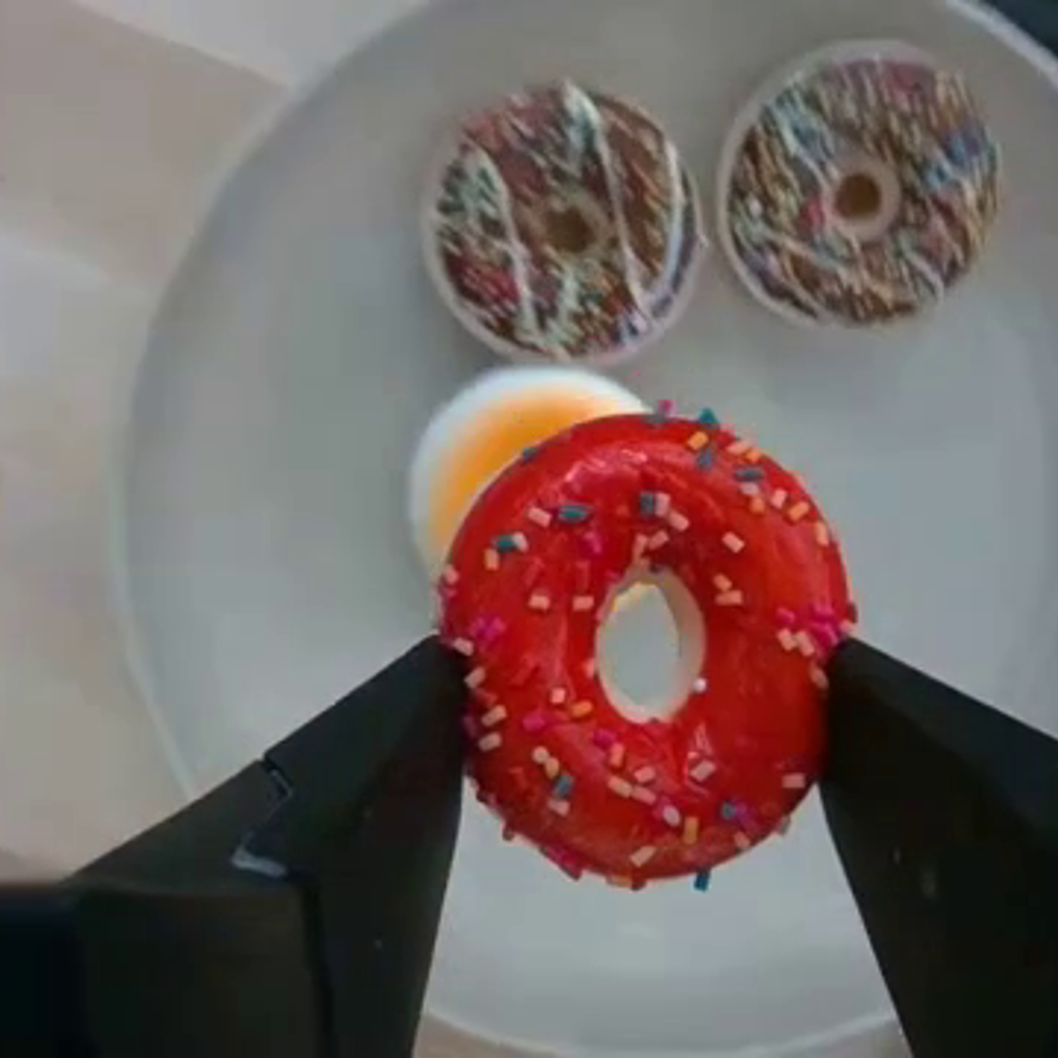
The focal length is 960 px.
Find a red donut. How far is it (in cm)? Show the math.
Position in the image: (645, 498)
Edges: (470, 687), (854, 613)
Size in the image = √((854 − 470)² + (687 − 613)²) = 391 px
Actual size ≈ 4.1 cm
Distance = focal length × actual size ÷ size in the image = 960 × 4.1 ÷ 391 = 10.1 cm
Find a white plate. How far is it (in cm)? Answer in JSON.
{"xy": [1003, 430], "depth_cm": 18.4}
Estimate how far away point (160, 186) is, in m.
0.182
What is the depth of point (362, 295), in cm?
17.6
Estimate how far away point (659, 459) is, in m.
0.100
